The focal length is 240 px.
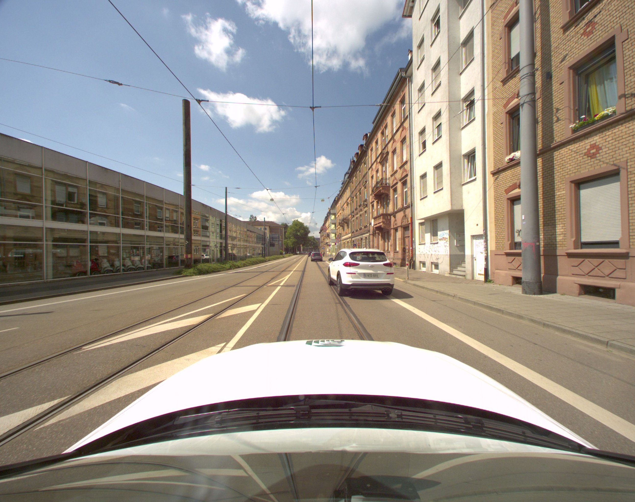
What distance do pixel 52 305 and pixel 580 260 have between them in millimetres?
15848

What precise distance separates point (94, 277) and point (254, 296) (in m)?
13.5

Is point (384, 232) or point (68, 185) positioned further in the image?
point (384, 232)

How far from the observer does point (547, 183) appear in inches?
301

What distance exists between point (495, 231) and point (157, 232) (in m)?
23.3

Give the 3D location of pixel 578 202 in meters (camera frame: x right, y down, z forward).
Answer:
(7.47, -1.36, 6.92)

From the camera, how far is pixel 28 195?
1722 centimetres

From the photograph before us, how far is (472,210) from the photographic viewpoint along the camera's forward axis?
11.2 m

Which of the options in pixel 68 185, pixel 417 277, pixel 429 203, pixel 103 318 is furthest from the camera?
pixel 68 185

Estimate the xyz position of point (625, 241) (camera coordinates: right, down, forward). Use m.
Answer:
(7.35, -0.19, 5.76)

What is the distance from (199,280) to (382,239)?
59.4ft

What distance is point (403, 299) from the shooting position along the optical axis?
7446 millimetres

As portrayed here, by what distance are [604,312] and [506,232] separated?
4.73 m

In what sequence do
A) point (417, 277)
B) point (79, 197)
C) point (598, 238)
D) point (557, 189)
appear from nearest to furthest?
point (598, 238), point (557, 189), point (417, 277), point (79, 197)

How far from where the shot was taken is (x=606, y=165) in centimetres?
612

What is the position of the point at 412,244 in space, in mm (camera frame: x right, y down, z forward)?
(6809, -350, 17762)

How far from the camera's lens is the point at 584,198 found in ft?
22.3

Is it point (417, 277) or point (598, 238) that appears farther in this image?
point (417, 277)

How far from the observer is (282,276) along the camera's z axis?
14336 millimetres

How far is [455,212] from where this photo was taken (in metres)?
12.9

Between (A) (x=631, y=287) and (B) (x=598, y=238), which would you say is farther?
(B) (x=598, y=238)

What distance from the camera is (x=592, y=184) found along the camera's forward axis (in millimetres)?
6605

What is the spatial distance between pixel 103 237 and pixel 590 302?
80.5ft
